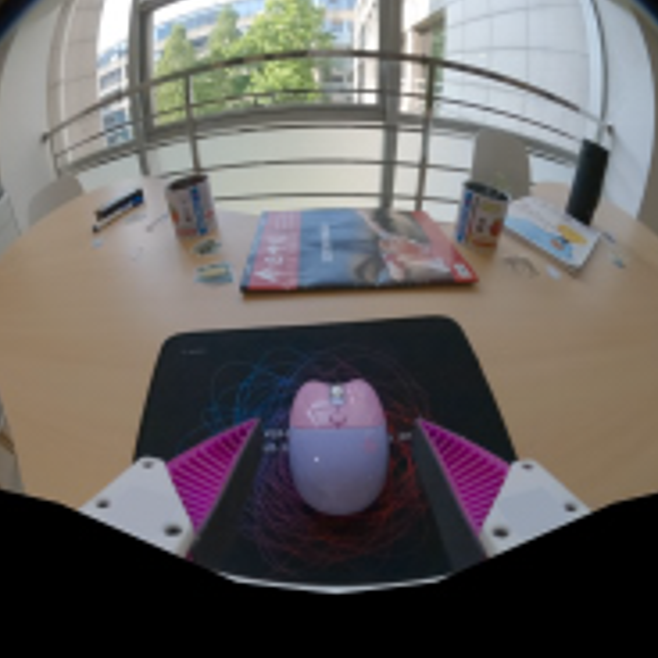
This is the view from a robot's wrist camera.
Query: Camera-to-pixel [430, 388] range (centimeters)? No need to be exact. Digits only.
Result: 25
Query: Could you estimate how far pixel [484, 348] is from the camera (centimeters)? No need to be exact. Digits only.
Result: 28
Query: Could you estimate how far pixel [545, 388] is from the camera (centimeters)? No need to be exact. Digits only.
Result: 24
